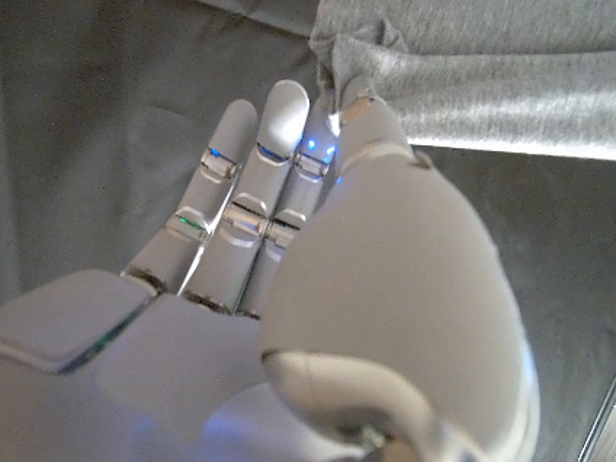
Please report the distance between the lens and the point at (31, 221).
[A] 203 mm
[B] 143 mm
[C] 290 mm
[C]
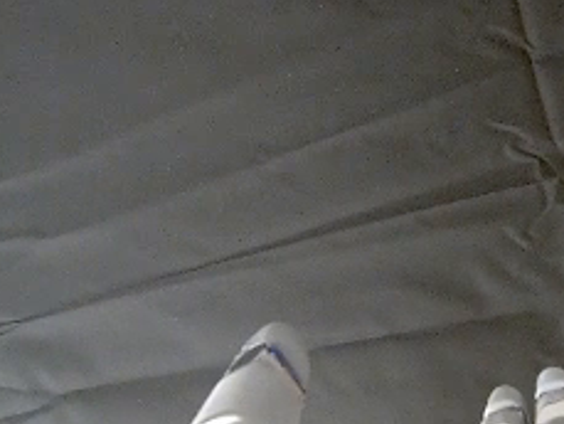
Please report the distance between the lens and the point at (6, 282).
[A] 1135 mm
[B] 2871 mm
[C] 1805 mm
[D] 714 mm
[D]
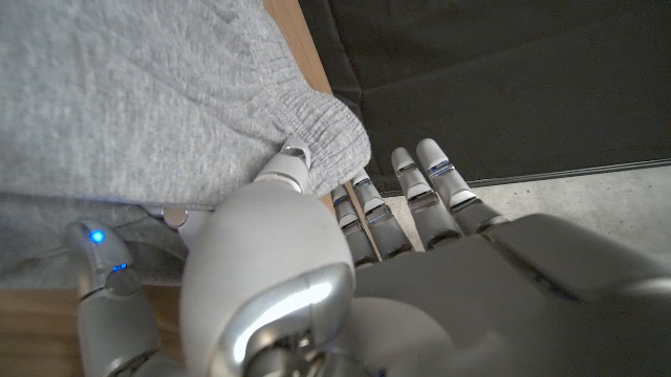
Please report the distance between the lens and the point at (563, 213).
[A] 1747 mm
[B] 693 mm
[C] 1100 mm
[B]
